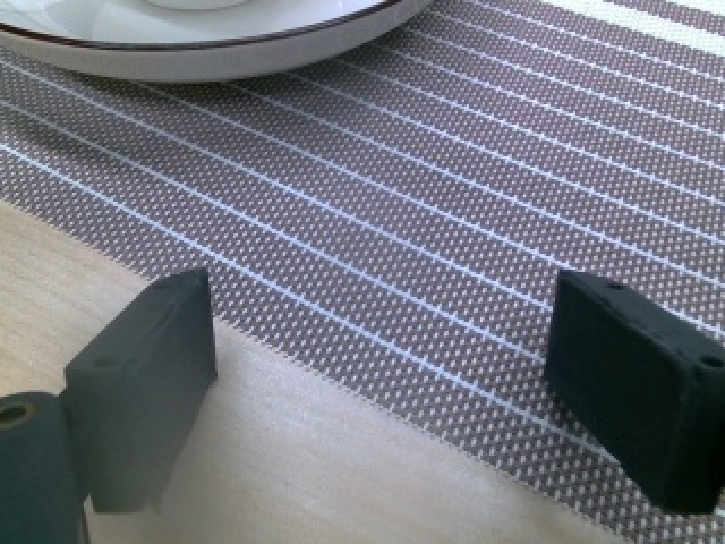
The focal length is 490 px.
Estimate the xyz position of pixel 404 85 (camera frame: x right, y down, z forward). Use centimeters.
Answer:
(1.3, -5.7, 15.0)

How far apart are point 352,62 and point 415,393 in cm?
10.5

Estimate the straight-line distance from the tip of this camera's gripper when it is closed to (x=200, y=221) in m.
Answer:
0.05

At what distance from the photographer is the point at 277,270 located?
0.382ft

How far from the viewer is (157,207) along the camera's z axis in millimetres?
124

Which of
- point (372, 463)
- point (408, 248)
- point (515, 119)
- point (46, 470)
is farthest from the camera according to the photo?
point (515, 119)

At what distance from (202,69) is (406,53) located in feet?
0.23

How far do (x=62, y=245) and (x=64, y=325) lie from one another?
22 mm

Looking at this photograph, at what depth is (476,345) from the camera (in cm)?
11.0

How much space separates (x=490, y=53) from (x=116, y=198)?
0.12 metres

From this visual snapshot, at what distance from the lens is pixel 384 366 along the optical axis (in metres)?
0.11

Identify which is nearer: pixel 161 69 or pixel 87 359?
pixel 87 359

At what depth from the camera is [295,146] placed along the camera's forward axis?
0.14 metres

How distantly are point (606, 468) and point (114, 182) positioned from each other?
133mm

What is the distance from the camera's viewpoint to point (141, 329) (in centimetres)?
6.4

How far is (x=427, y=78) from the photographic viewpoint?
152mm

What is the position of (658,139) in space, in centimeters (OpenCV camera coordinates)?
(8.4, -3.8, 14.3)

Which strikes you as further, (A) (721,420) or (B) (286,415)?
(B) (286,415)

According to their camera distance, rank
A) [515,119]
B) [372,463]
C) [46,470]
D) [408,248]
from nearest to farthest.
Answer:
[46,470], [372,463], [408,248], [515,119]

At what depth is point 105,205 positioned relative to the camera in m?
0.12

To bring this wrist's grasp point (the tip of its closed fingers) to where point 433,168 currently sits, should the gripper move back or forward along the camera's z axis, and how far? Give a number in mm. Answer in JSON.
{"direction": "forward", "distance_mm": 21}

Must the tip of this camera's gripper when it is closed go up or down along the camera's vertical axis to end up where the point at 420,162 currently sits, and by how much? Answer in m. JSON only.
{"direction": "up", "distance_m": 0.036}

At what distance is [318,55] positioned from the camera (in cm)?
12.1

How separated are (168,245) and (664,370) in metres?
0.10

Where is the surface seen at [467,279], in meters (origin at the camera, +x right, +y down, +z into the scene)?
(0.025, 0.002, 0.118)

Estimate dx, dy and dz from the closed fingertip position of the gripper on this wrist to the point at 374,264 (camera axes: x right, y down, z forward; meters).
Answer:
(0.000, -0.008, 0.006)

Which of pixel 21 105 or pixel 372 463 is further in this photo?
pixel 21 105
